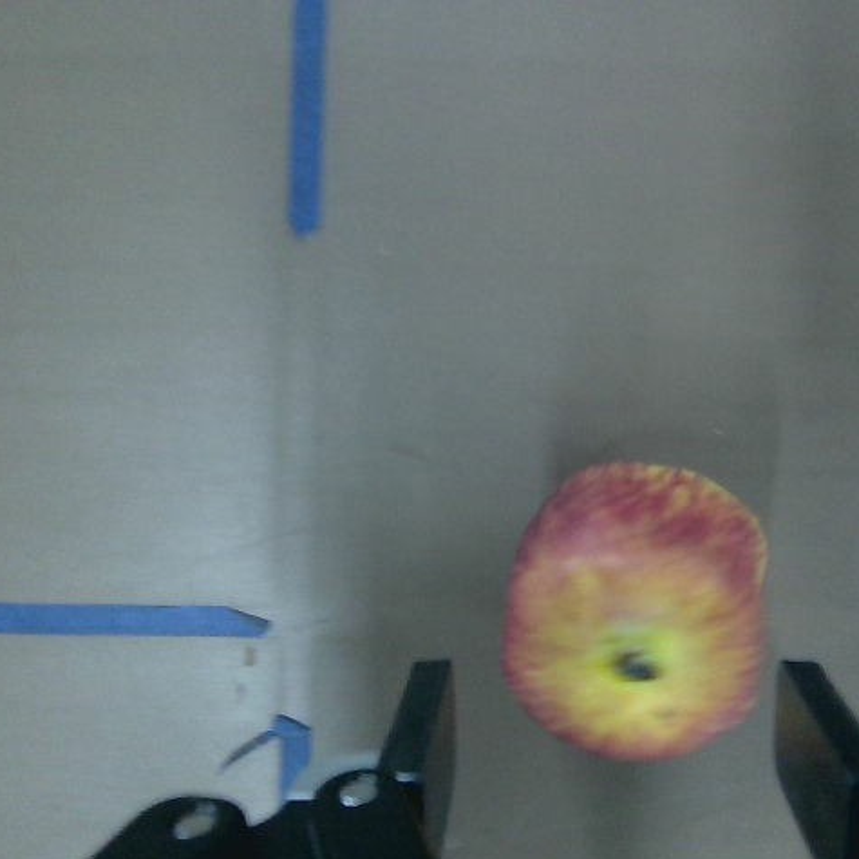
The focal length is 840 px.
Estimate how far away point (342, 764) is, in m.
0.247
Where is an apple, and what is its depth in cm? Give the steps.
Pixel: (633, 628)
Edges: (620, 759), (652, 466)
Span in the image = sqrt((652 - 620)**2 + (759 - 466)**2) = 295 px
Physical span ~ 6.1 cm
Depth = focal length * physical span / span in the image = 840 * 6.1 / 295 = 17.4 cm
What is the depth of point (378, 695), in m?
0.251
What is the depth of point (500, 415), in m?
0.242
